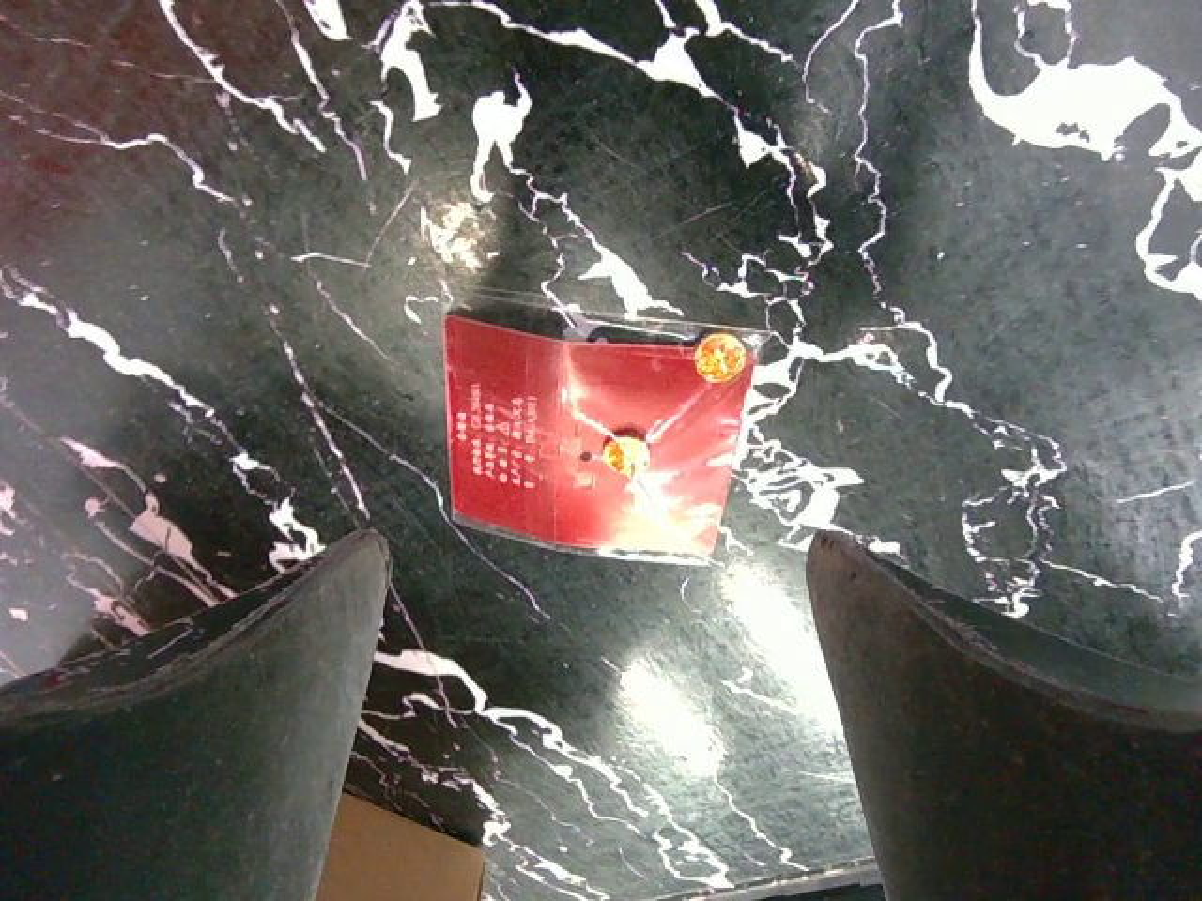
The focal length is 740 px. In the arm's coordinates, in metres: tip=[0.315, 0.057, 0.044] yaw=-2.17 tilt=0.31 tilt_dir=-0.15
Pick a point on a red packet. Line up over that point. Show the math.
Red packet: at (594, 427)
Spot straight below the gripper: (619, 463)
Offset right in the image: about -0.005 m
Offset up in the image: about 0.010 m
Image right, in the arm's axes = (cos(yaw), sin(yaw)) = (cos(-2.17), sin(-2.17)) = (-0.564, -0.826)
Image up, in the arm's axes = (-sin(yaw), cos(yaw)) = (0.826, -0.564)
Move = offset right * image right + offset up * image up = -0.005 * (-0.564, -0.826) + 0.010 * (0.826, -0.564) = (0.011, -0.002) m
Goal = tip + move = (0.315, 0.057) + (0.011, -0.002) = (0.326, 0.055) m
Distance to move = sqrt(0.011^2 + (-0.002)^2) = 0.011 m
Lined up to begin with (within 0.02 m)? 0.011 < 0.02, so yes
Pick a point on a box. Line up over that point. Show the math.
Box: at (385, 858)
Spot straight below the gripper: (619, 463)
Offset right in the image: about -0.091 m
Offset up in the image: about -0.188 m
Image right, in the arm's axes = (cos(yaw), sin(yaw)) = (cos(-2.17), sin(-2.17)) = (-0.564, -0.826)
Image up, in the arm's axes = (-sin(yaw), cos(yaw)) = (0.826, -0.564)
Move = offset right * image right + offset up * image up = -0.091 * (-0.564, -0.826) + (-0.188) * (0.826, -0.564) = (-0.104, 0.181) m
Goal = tip + move = (0.315, 0.057) + (-0.104, 0.181) = (0.211, 0.238) m
Distance to move = sqrt((-0.104)^2 + 0.181^2) = 0.209 m
Lined up to begin with (within 0.02 m)? 0.209 >= 0.02, so no
